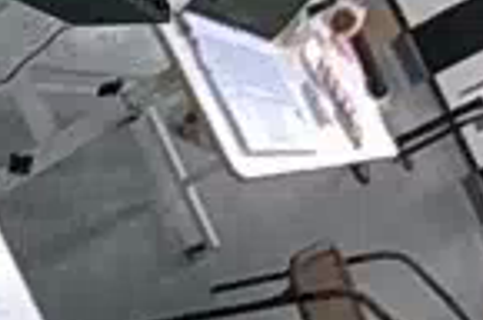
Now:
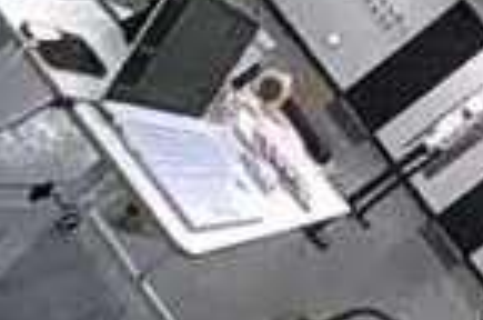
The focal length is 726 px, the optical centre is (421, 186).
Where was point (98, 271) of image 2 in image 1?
[150, 170]
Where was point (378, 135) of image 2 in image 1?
[437, 78]
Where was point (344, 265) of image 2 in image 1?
[381, 203]
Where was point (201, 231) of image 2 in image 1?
[256, 156]
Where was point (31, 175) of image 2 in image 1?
[102, 63]
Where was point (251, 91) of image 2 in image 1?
[324, 20]
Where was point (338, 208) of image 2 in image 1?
[386, 150]
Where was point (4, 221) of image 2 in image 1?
[72, 106]
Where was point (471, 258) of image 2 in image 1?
out of view
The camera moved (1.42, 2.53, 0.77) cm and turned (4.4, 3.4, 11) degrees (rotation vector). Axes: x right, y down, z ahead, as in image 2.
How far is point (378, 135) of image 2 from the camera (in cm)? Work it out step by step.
Same point in image 1: (437, 78)
Lens distortion: small
With the camera's turn undone = (437, 78) rotated by (-4.4, -3.4, -11) degrees = (379, 137)
Shift in y = 137 - 135 = 2 px, too small to triangulate
Depth by eye ≈ 891.1 cm
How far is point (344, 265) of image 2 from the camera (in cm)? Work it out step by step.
Same point in image 1: (381, 203)
Lens distortion: small
With the camera's turn undone = (381, 203) rotated by (-4.4, -3.4, -11) degrees = (347, 270)
Shift in y = 270 - 265 = 5 px, too small to triangulate
Depth by eye ≈ 491.4 cm
